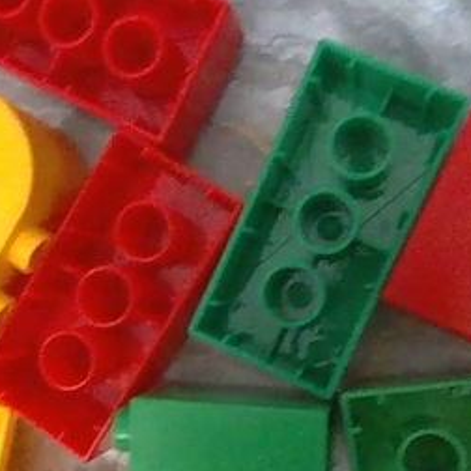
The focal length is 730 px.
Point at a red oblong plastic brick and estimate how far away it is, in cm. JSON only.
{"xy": [92, 331], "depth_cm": 15.6}
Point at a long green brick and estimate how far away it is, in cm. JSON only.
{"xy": [371, 129], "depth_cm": 14.2}
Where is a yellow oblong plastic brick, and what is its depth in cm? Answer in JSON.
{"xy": [10, 182], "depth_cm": 14.6}
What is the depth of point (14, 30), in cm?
15.7
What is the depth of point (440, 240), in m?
0.131
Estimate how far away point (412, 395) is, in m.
0.146
